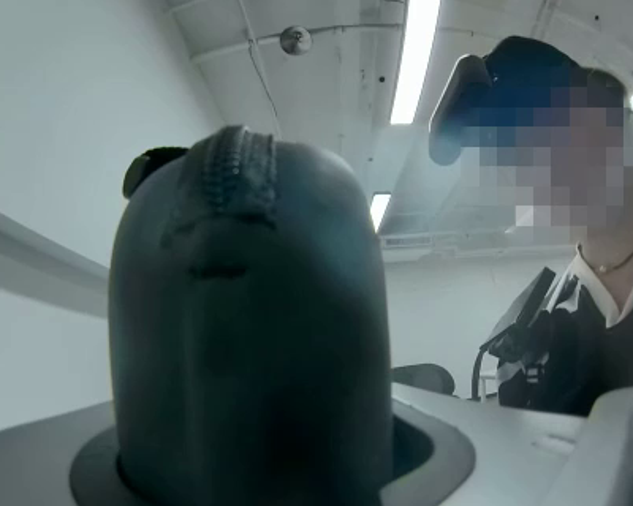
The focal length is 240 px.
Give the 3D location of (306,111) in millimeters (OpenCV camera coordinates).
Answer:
(-67, -1352, 2109)

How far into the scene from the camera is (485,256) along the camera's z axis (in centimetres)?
444.6

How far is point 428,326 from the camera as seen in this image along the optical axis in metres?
3.993

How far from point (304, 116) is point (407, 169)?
5.253ft

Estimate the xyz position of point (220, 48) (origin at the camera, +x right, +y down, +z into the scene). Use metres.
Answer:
(-0.627, -1.496, 1.336)

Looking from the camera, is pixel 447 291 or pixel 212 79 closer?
pixel 212 79

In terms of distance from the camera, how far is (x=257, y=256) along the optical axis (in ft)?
0.174

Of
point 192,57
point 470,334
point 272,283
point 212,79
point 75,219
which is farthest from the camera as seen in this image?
point 470,334

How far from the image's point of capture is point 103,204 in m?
0.642

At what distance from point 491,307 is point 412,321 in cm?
156.5

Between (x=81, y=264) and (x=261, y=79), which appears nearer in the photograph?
(x=81, y=264)

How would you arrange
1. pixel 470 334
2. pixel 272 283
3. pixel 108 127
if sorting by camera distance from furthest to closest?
pixel 470 334
pixel 108 127
pixel 272 283

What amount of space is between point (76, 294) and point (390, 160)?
3167mm

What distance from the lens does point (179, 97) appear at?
46.75 inches

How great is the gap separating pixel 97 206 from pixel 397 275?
466.4 centimetres

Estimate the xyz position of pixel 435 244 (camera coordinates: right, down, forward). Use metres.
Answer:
(2.341, -0.185, 4.532)

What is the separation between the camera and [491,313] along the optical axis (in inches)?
153.74

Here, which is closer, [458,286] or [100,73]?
[100,73]

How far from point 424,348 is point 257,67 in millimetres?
4395

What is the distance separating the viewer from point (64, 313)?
0.533 meters

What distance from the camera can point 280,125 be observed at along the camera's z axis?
2.204m

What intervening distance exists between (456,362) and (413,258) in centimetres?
206.3

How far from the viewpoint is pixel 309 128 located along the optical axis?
2.299m
